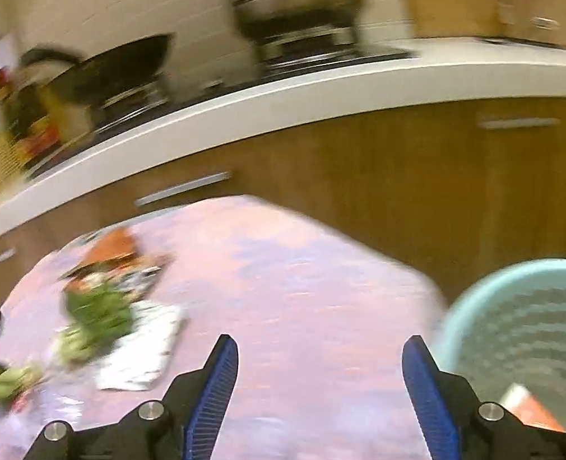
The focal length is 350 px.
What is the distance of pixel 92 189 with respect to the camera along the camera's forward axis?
468 mm

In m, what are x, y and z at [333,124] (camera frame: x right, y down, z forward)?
(0.062, -0.136, 0.425)

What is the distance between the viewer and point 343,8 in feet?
1.732

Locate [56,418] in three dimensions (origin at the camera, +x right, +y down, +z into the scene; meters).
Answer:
(-0.192, 0.145, 0.205)

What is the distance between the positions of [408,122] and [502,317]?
0.270 m

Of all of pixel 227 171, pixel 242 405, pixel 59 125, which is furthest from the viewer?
pixel 59 125

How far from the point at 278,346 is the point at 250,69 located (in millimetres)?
588

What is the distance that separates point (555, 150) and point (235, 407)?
563 millimetres

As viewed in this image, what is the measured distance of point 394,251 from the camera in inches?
20.99

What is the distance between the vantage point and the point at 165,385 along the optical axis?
21.5 cm

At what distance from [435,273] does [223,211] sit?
38.4 centimetres

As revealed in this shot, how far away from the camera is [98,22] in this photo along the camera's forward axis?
2.617ft

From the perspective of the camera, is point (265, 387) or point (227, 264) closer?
point (265, 387)

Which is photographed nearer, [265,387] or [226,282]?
[265,387]

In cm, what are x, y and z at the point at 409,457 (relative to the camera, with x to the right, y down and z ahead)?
(6.1, 11.3, 13.7)

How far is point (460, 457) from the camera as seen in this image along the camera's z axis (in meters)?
0.056

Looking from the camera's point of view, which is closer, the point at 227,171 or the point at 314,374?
the point at 314,374

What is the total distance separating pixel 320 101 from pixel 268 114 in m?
0.065

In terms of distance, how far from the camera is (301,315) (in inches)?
9.27

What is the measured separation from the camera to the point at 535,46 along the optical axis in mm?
502

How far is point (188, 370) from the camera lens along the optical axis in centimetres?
22.1

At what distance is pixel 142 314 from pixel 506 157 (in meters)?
0.510

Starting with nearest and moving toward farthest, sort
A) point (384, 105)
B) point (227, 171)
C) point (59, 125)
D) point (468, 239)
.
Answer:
point (384, 105)
point (227, 171)
point (468, 239)
point (59, 125)
